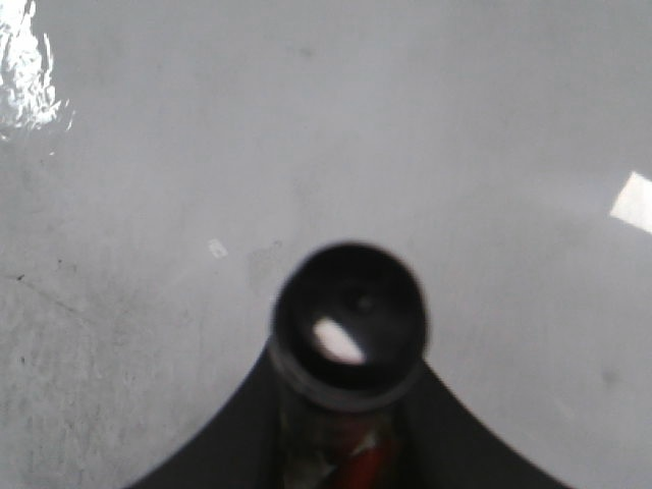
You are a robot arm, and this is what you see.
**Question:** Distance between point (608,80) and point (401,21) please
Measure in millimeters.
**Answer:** Roughly 83 millimetres in a straight line.

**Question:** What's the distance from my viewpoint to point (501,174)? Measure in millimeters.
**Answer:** Its depth is about 177 millimetres.

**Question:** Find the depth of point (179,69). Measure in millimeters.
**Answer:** 240 millimetres, roughly.

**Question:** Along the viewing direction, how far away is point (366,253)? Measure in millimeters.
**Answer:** About 70 millimetres from the camera.

